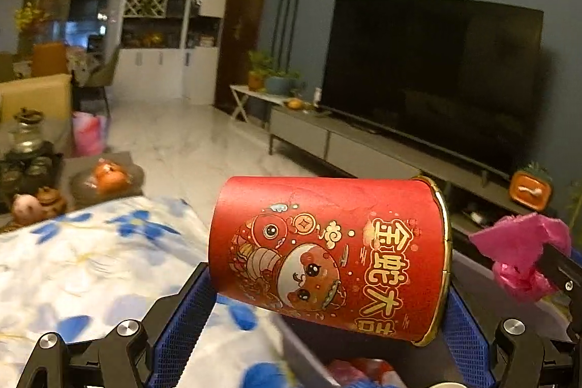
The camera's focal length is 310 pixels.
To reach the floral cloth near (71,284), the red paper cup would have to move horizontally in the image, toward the left.
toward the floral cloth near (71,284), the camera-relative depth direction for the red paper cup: farther
